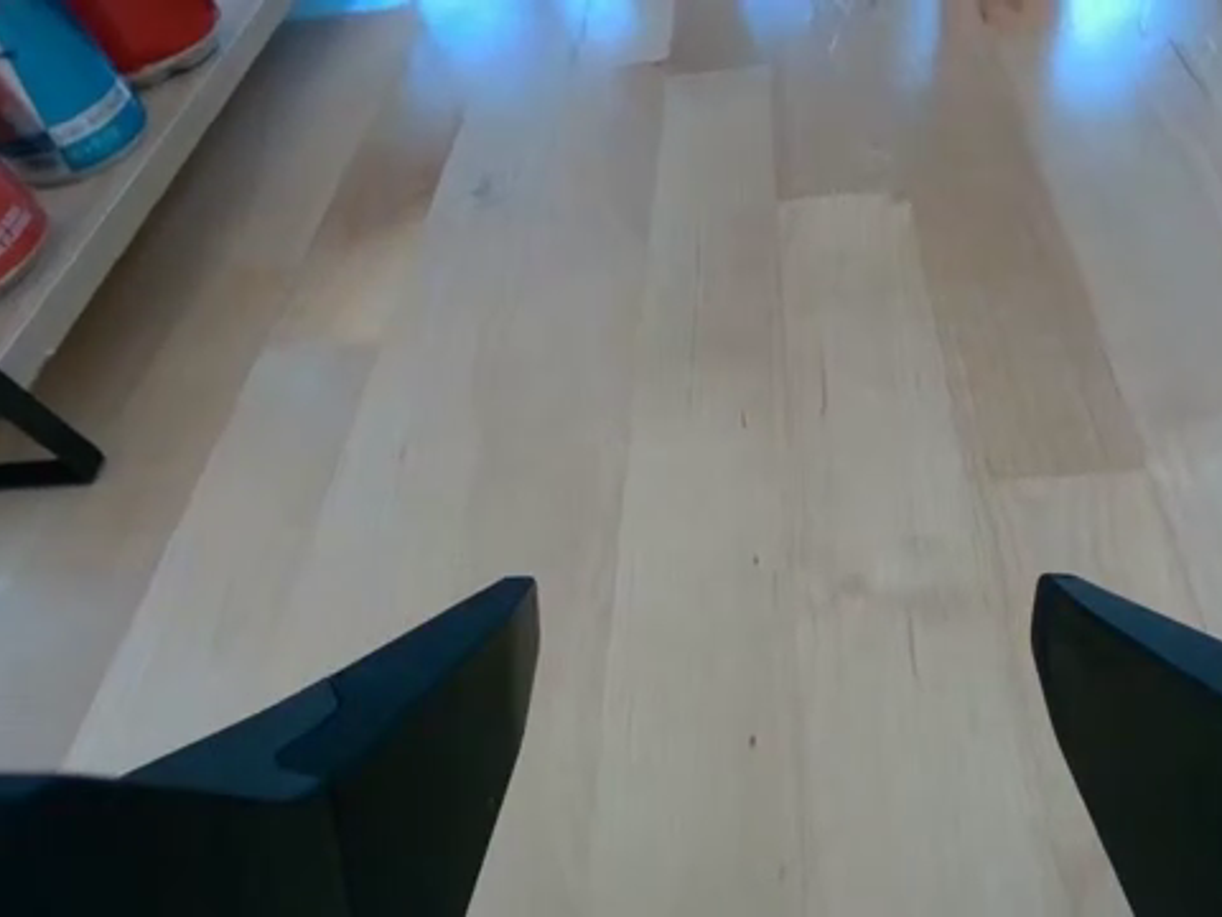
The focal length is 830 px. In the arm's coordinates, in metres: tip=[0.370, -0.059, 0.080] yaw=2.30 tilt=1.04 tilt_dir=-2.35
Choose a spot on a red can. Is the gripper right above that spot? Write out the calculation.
Red can: pixel (146, 54)
Where the gripper would land: (792, 815)
Offset right in the picture: about -0.221 m
Offset up in the picture: about 0.264 m
Picture right, in the arm's axes = (cos(yaw), sin(yaw)) = (cos(2.30), sin(2.30)) = (-0.666, 0.746)
Picture up, in the arm's axes = (-sin(yaw), cos(yaw)) = (-0.746, -0.666)
Move = offset right * picture right + offset up * picture up = -0.221 * (-0.666, 0.746) + 0.264 * (-0.746, -0.666) = (-0.050, -0.341) m
Target = tip + move = (0.370, -0.059) + (-0.050, -0.341) = (0.320, -0.400) m
Length of the move = sqrt((-0.050)^2 + (-0.341)^2) = 0.345 m
Lined up (within 0.02 m)? 0.345 >= 0.02, so no
